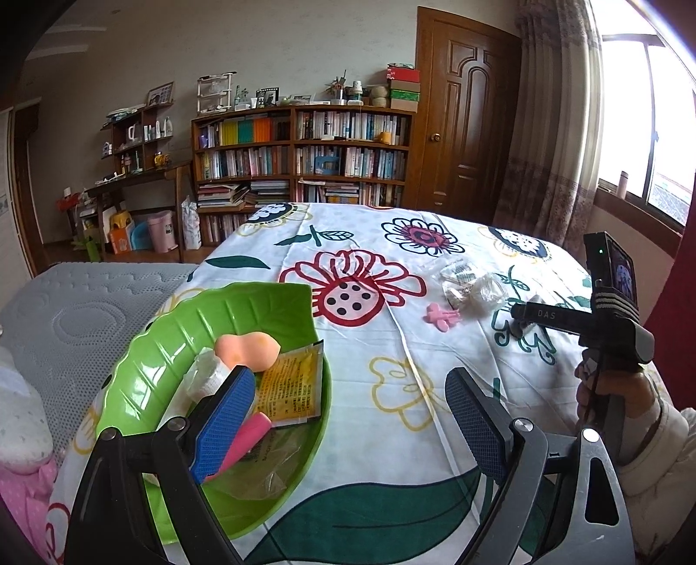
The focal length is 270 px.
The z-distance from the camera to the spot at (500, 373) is 23.3 centimeters.
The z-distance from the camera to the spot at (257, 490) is 11.9 centimeters.
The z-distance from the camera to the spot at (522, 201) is 152.1 centimeters.
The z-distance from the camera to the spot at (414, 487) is 14.8 centimeters.
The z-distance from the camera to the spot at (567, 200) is 111.4 centimeters.
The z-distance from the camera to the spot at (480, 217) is 198.7 centimeters.
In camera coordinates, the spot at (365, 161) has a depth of 169.5 centimeters.
